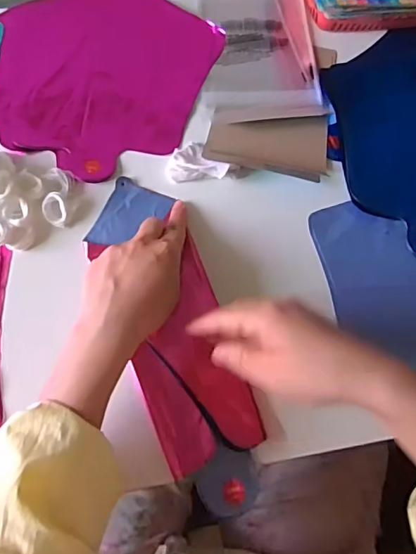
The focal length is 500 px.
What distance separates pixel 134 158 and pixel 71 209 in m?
0.077

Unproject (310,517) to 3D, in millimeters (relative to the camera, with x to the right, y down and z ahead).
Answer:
(103, 230, 552)

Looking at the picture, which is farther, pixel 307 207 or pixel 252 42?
pixel 252 42

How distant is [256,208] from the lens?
0.461m

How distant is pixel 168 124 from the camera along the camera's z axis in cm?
47.8

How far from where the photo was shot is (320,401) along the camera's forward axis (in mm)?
321

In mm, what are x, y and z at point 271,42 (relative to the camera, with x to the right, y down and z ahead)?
(71, -262, 511)

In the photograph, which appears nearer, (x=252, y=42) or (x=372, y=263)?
(x=372, y=263)

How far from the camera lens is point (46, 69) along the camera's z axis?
484mm

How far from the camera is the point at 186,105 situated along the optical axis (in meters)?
0.484

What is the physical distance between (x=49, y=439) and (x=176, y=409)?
0.114 meters

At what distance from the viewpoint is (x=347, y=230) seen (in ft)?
1.525

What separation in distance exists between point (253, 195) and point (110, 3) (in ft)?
0.919

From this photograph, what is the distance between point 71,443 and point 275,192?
0.267 meters

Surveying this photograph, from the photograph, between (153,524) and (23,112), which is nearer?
(23,112)

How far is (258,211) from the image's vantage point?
0.461 m

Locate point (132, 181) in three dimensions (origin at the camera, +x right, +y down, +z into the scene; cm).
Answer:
(-7.1, -9.3, 45.9)

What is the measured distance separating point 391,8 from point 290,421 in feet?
1.195

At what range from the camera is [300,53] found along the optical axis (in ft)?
1.663

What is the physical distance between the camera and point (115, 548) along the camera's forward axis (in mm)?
504

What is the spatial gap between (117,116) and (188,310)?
0.678 ft
